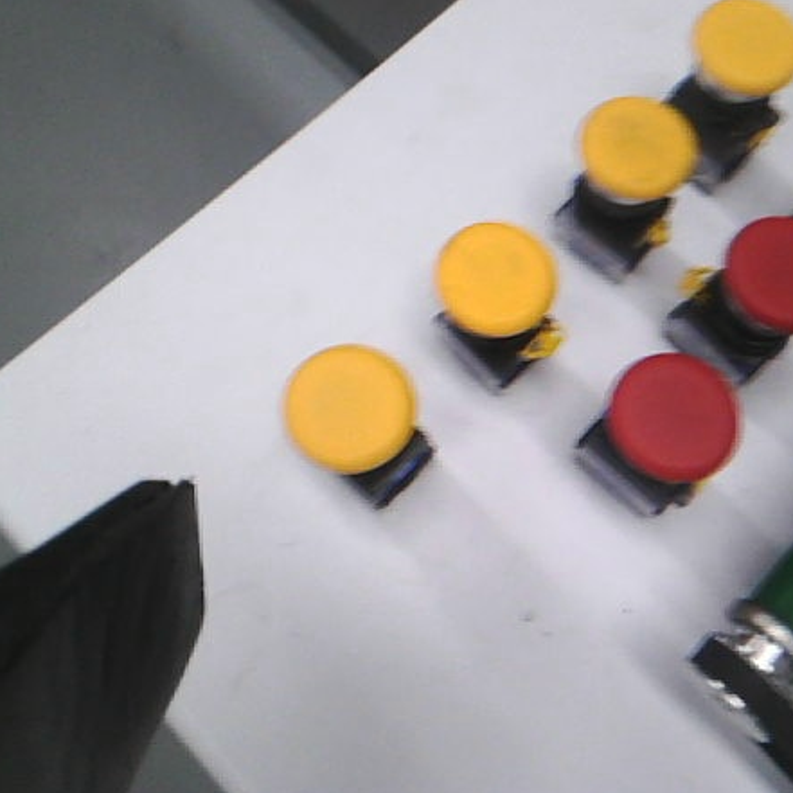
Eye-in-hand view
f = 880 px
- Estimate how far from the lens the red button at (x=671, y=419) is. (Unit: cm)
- 25.3 centimeters
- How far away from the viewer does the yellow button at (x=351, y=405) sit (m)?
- 0.251 meters
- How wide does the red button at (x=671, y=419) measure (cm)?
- 3.7 centimeters
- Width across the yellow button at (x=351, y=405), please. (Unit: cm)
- 3.6 centimeters
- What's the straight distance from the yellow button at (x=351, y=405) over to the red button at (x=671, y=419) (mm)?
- 92 millimeters
